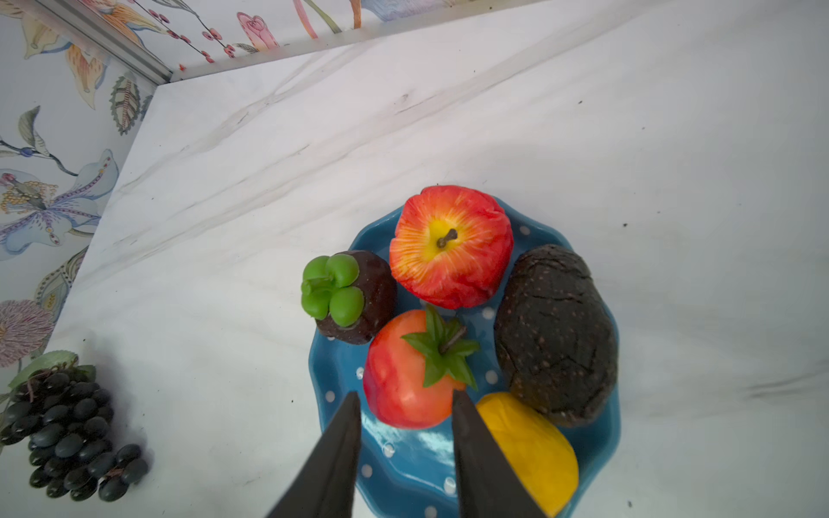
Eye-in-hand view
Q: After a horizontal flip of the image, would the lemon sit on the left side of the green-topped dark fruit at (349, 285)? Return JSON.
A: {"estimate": "yes"}
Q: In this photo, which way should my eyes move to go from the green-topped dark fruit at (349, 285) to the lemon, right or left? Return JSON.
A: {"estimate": "right"}
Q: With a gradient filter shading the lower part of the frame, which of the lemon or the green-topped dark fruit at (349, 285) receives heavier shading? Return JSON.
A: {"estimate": "the lemon"}
